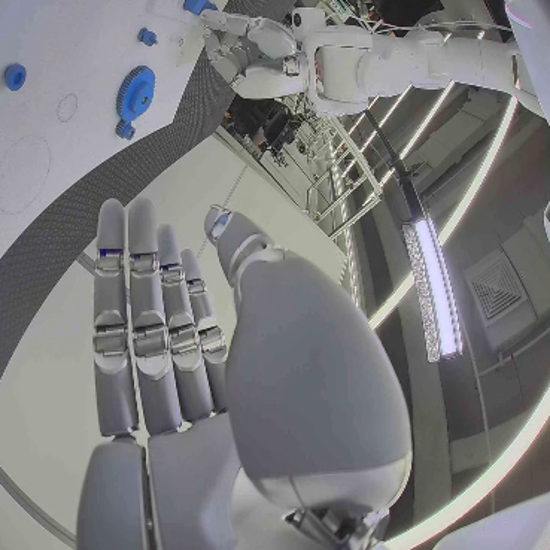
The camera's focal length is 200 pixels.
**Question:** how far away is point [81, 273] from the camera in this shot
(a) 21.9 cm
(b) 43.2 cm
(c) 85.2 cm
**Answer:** c

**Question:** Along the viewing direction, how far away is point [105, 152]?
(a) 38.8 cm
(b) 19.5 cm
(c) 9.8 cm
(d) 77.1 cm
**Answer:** b

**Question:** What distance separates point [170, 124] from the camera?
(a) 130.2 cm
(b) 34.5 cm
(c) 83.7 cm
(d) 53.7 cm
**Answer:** b

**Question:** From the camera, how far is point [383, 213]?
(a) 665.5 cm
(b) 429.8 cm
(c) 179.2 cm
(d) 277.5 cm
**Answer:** d

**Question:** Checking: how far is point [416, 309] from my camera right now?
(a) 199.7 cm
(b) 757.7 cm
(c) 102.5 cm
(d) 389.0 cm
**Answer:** a

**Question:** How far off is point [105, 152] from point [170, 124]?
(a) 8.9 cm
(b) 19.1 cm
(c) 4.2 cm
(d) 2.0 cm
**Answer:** b

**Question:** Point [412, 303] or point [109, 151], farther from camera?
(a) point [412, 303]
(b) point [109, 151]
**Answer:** a

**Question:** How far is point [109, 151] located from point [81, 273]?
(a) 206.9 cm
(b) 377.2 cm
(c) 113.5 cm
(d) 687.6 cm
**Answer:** c

